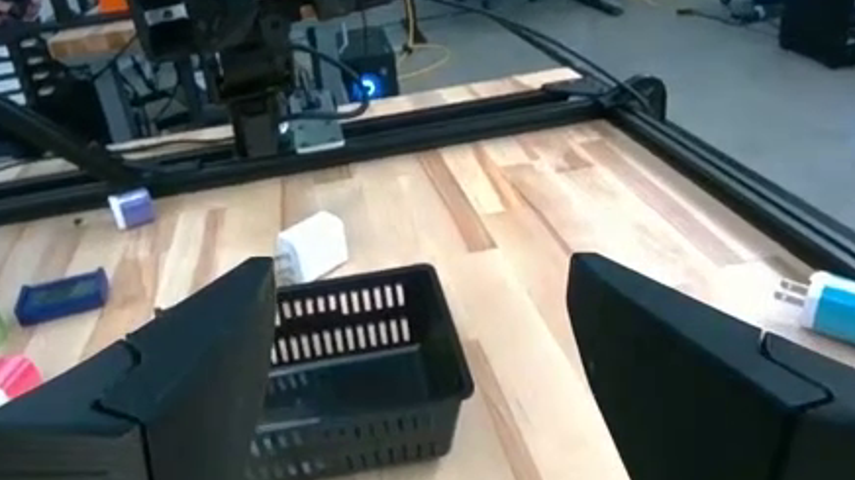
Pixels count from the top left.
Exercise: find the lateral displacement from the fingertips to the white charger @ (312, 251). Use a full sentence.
Centering the tool tip on the white charger @ (312, 251) calls for a sideways translation of 5.8 centimeters to the left.

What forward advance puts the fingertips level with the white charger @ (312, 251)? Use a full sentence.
Projected onto the approach axis, the distance from the fingertips to the white charger @ (312, 251) comes to 32.9 centimeters.

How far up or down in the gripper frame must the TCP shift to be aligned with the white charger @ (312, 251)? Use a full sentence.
The TCP, moving up or down in the gripper's own frame to center on the white charger @ (312, 251), needs to go 15.8 centimeters down.

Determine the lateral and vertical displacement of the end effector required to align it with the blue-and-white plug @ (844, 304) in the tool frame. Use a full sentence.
To center the blue-and-white plug @ (844, 304) on the tool axis, the gripper moves 24.9 centimeters to the right and 13.1 centimeters down.

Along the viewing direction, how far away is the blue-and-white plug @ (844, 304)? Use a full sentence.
The depth of the blue-and-white plug @ (844, 304) is 35.1 centimeters.

